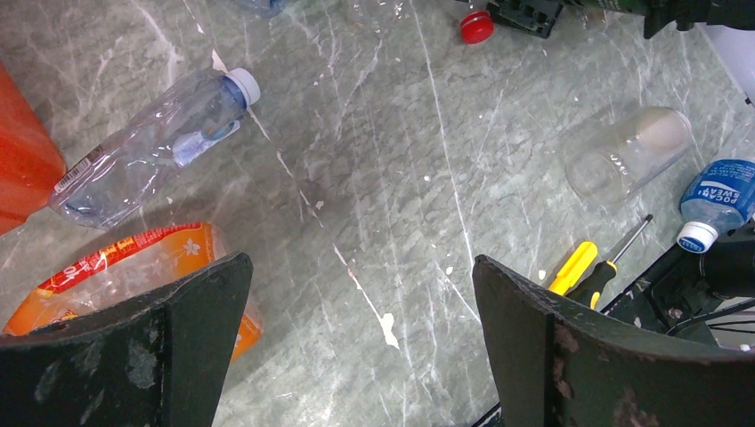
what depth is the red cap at Approximately 39.1 cm.
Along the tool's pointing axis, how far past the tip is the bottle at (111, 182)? Approximately 11.7 cm.
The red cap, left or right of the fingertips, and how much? Right: 10.7 cm.
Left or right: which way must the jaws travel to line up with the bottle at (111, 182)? Left.
